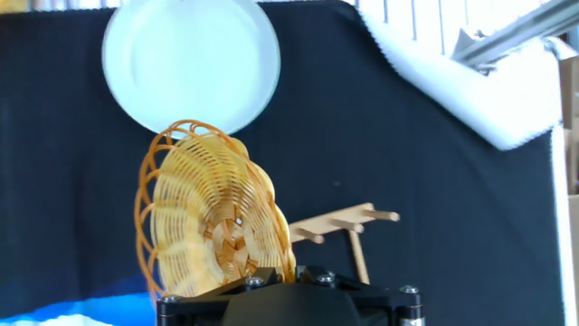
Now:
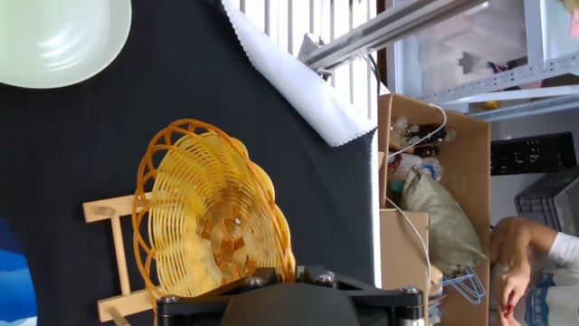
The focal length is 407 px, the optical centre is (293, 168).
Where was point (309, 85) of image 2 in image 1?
[466, 86]
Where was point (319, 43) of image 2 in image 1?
[479, 35]
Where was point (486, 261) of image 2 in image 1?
out of view
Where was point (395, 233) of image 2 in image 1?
out of view
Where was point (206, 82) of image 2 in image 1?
[353, 104]
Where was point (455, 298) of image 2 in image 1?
out of view
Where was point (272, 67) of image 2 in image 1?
[422, 75]
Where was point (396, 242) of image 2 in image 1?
out of view
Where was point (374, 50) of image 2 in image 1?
[551, 37]
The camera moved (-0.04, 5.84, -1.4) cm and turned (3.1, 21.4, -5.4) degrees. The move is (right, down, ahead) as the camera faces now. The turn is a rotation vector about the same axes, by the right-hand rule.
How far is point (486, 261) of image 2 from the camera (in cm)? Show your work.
Same point in image 1: out of view, so can't triangulate
Depth ≈ 165.9 cm
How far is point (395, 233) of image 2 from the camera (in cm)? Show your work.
Same point in image 1: out of view, so can't triangulate
Depth ≈ 134.9 cm
